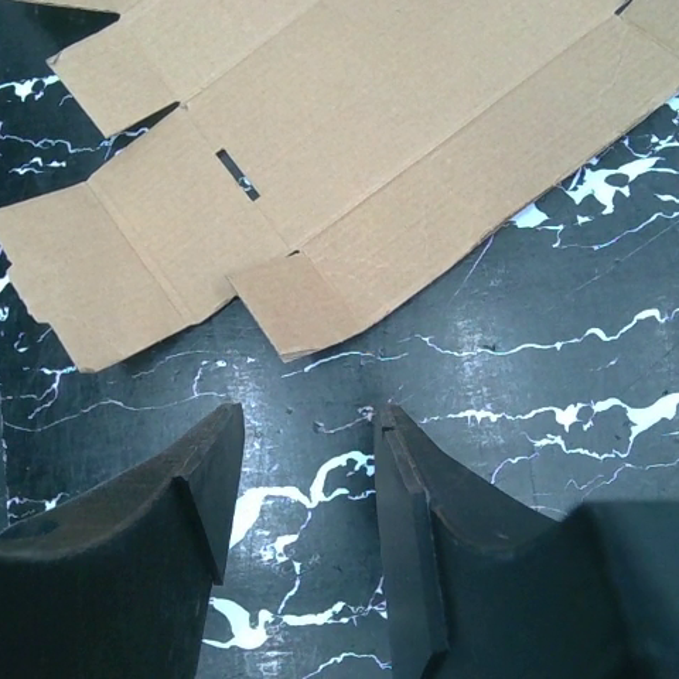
In the photo, the cardboard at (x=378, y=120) is found to the right of the gripper.
Along the gripper's pointing direction, the cardboard lies ahead of the fingertips by 167mm.
